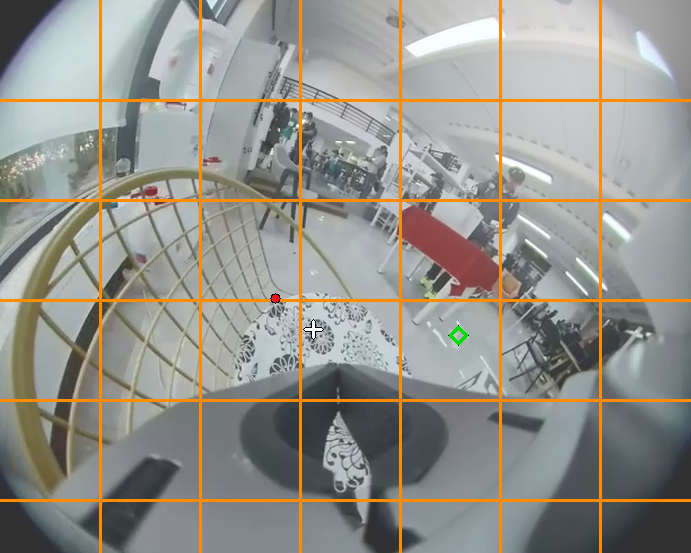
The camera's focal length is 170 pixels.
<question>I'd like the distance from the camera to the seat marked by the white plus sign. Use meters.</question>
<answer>The seat marked by the white plus sign sits about 0.38 m away.</answer>
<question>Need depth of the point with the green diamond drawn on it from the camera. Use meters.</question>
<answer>1.59 m or so.</answer>
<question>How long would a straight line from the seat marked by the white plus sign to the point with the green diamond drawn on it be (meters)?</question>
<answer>Around 1.83 m, point to point.</answer>
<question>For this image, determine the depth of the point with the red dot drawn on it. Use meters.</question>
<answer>0.98 m.</answer>
